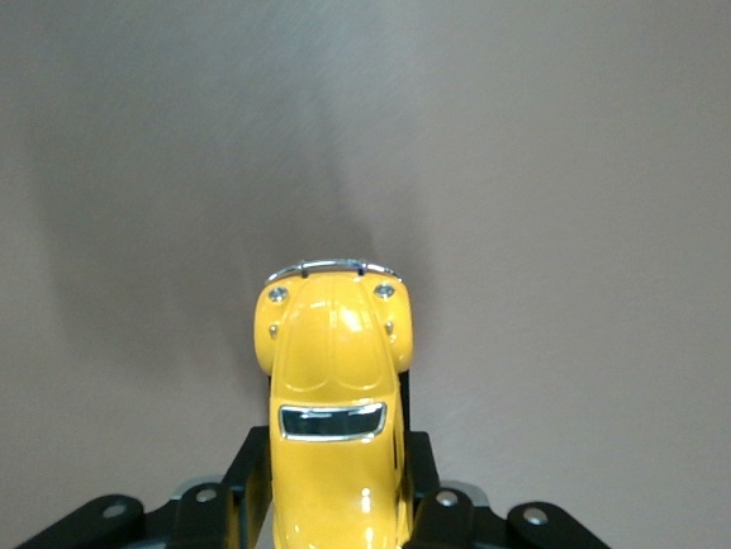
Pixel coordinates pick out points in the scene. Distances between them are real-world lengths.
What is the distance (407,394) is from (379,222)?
0.222 feet

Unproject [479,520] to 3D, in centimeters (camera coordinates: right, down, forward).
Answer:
(2.7, 5.7, 11.2)

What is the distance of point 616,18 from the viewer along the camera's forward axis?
19.2cm

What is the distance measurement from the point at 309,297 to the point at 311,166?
65mm

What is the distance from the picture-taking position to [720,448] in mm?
206

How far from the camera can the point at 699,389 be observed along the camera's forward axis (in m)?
0.204

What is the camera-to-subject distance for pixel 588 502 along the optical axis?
203 mm

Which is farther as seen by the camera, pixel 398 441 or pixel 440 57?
pixel 440 57

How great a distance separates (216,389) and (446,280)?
0.099 metres

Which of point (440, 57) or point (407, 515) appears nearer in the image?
point (407, 515)

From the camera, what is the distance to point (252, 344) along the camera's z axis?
0.187m

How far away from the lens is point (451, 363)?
194mm

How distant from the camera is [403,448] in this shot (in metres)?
0.144

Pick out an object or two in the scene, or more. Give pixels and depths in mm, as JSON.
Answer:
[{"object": "car", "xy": [335, 361], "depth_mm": 136}]

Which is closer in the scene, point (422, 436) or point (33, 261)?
point (422, 436)

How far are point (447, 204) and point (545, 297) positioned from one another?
0.179 ft

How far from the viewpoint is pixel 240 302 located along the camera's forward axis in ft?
0.611

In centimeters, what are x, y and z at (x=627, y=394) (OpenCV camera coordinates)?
(11.0, 5.0, 20.2)
